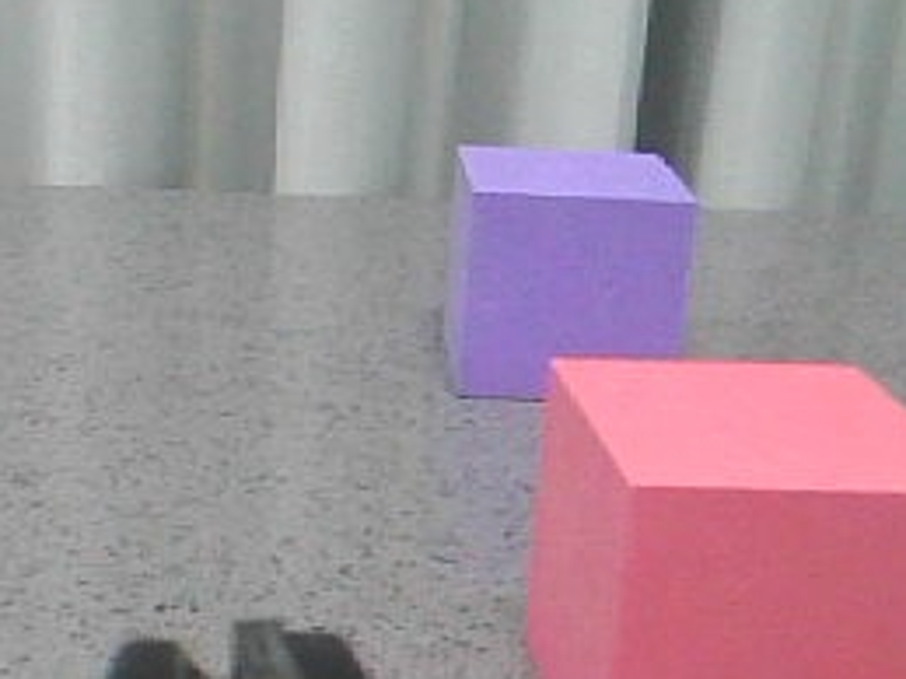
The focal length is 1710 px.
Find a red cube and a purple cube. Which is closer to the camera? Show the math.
Red cube: at (760, 540), depth ≈ 27.4 cm
Purple cube: at (575, 243), depth ≈ 46.4 cm
Comparison: 27.4 < 46.4
Answer: red cube
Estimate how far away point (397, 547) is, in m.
0.383
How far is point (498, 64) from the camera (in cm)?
70.5
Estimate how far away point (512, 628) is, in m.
0.349
